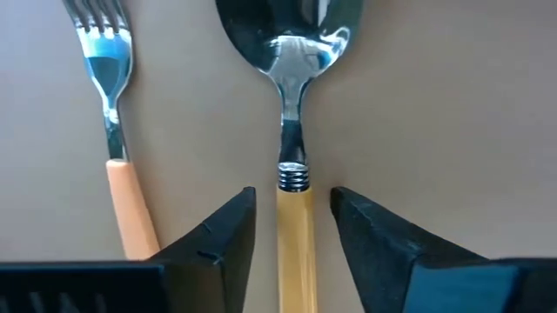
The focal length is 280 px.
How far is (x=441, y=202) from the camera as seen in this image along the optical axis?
0.102 metres

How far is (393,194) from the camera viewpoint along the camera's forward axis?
10.5cm

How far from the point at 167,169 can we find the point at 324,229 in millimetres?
69

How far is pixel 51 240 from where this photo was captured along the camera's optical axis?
0.473ft

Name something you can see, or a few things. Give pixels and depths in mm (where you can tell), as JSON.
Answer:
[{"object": "fork", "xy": [111, 104], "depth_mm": 103}, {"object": "spoon", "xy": [291, 130]}]

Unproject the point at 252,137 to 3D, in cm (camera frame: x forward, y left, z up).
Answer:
(10.5, 0.9, 0.7)

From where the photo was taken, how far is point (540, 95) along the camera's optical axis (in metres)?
0.082

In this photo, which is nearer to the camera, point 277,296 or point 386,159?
point 386,159

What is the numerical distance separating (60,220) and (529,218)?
0.192 meters

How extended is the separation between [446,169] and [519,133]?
0.023m

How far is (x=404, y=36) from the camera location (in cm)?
8.3

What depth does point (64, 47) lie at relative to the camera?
0.338 ft

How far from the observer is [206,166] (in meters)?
0.114

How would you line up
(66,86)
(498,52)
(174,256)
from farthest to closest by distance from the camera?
(66,86) > (498,52) > (174,256)

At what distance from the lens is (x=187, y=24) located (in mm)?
89

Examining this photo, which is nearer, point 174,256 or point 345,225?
point 174,256

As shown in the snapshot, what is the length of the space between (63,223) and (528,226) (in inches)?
7.54

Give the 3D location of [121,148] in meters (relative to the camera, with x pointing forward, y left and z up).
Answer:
(0.111, 0.061, 0.003)
